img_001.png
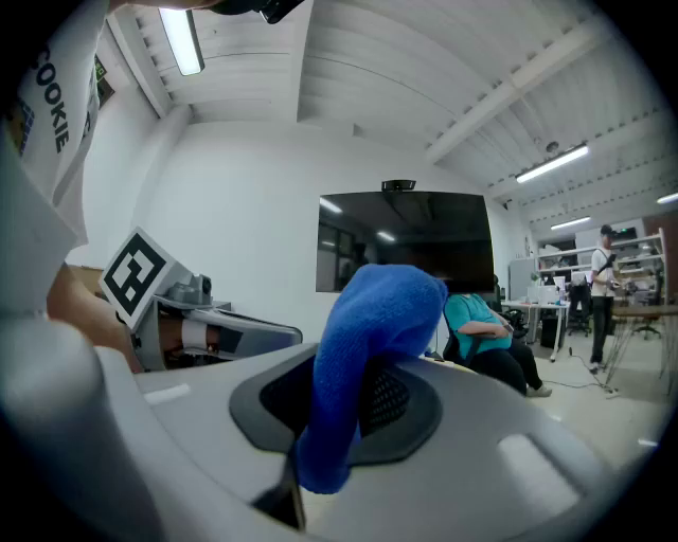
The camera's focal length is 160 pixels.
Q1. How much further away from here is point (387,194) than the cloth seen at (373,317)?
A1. Around 95.6 cm

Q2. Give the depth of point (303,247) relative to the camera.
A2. Around 138.7 cm

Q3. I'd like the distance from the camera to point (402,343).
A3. Around 8.8 cm

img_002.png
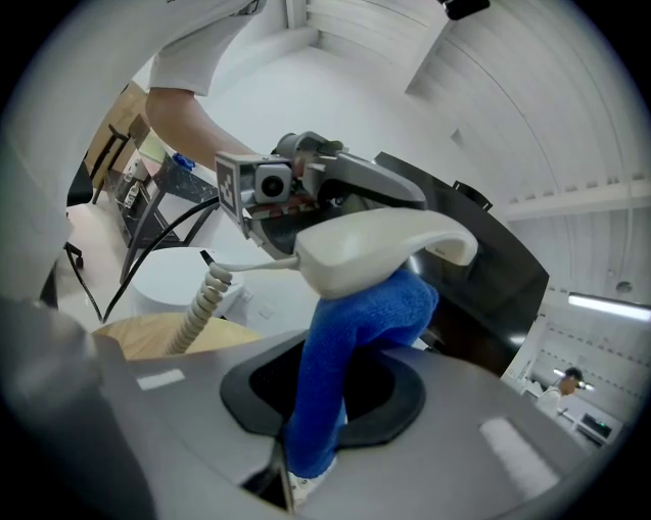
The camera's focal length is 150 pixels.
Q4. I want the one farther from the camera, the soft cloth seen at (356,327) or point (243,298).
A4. Point (243,298)

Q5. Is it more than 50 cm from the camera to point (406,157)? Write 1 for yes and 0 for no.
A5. 1

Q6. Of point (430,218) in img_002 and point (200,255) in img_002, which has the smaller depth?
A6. Point (430,218) in img_002

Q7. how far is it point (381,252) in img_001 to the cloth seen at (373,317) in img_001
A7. Around 96.5 cm

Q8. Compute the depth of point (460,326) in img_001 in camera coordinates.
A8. Around 98.8 cm

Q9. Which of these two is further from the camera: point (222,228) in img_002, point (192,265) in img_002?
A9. Point (222,228) in img_002

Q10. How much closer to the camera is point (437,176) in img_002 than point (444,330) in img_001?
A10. 43.3 cm

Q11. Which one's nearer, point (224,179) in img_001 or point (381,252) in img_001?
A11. Point (381,252) in img_001

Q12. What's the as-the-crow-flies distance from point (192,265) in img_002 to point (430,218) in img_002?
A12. Around 93.2 cm

